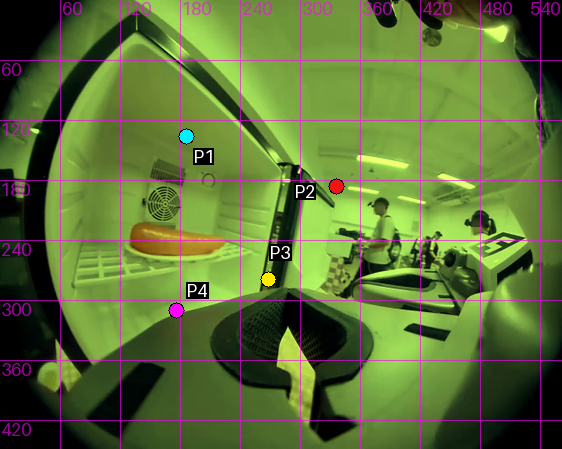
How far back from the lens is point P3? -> 36.5 cm
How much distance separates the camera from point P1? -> 19.5 cm
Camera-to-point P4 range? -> 24.0 cm
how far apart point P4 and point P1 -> 39.5 cm
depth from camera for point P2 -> 511.5 cm
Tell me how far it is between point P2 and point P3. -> 548.7 cm
